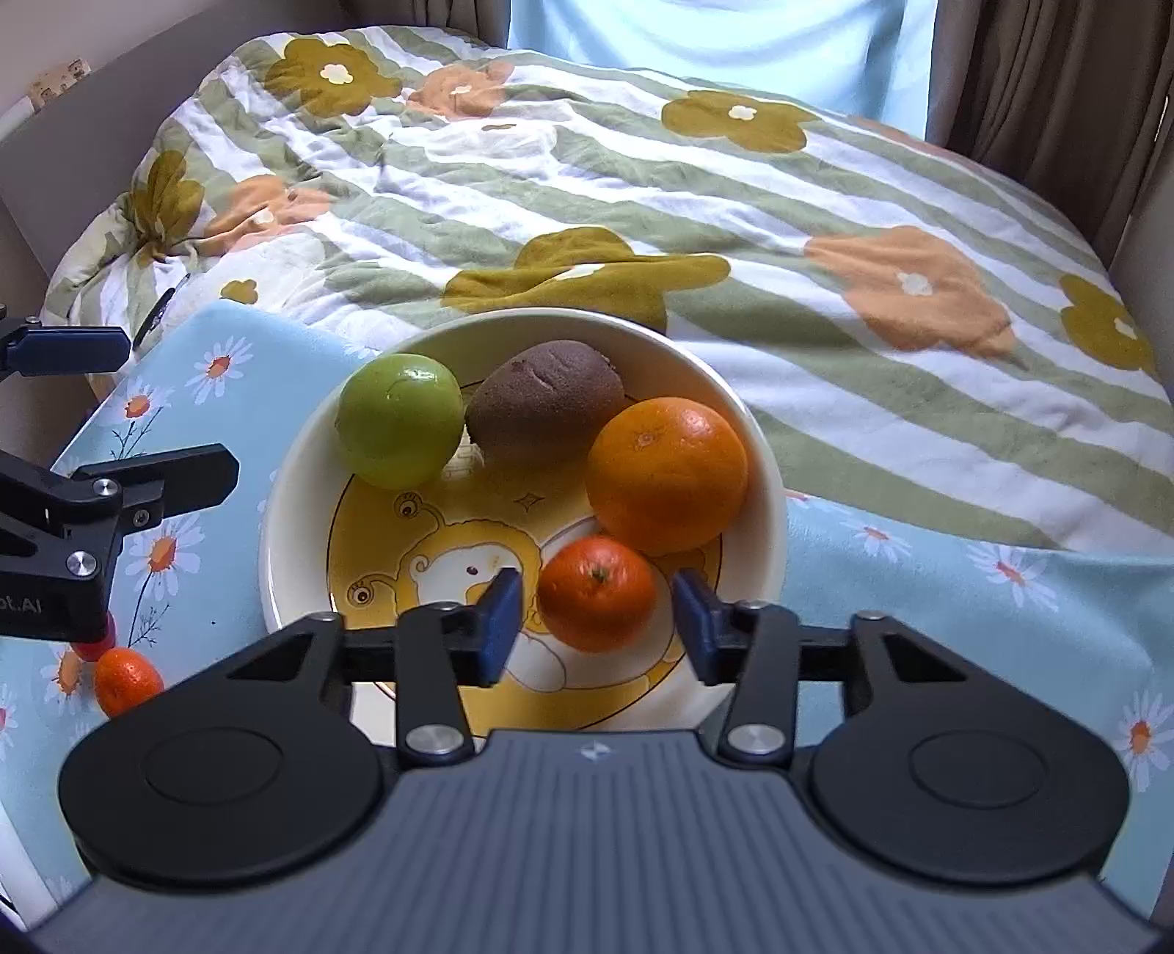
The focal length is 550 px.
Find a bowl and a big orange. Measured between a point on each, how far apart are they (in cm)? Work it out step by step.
Bowl: pixel (764, 469), depth: about 18.9 cm
Big orange: pixel (665, 485), depth: about 17.6 cm
Difference in the image plane: about 3.8 cm
Depth difference = 18.9 - 17.6 = 1.3 cm
Straight-line distance = sqrt(difference in the image plane^2 + depth difference^2) = sqrt(3.8^2 + 1.3^2) = 4.0 cm
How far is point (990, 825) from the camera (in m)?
0.03
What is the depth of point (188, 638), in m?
0.19
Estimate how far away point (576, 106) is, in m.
0.81
